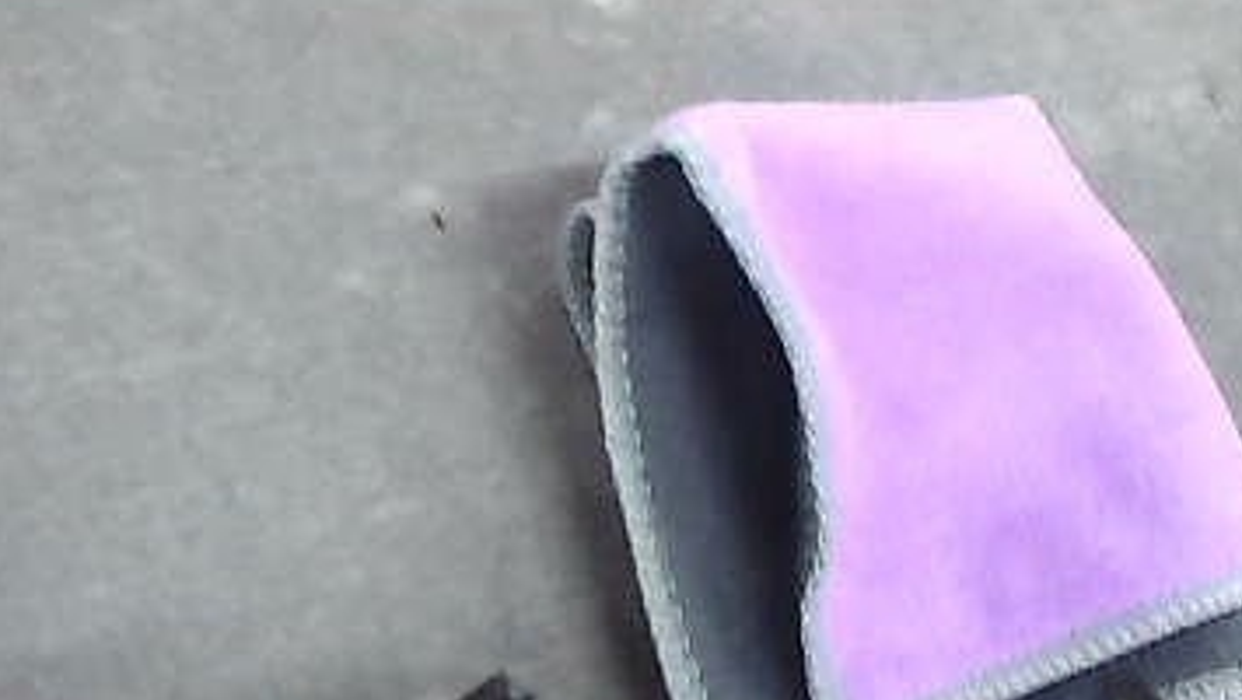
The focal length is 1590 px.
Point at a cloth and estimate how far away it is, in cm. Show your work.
Location: (939, 470)
Opposite edges: (634, 544), (1184, 328)
Span in the image = √((1184 − 634)² + (544 − 328)²) = 591 px
Physical span ≈ 10.0 cm
Distance = focal length × physical span / span in the image = 1590 × 10.0 / 591 = 26.9 cm
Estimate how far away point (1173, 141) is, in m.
0.379
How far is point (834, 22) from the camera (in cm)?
36.1
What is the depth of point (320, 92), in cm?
30.8
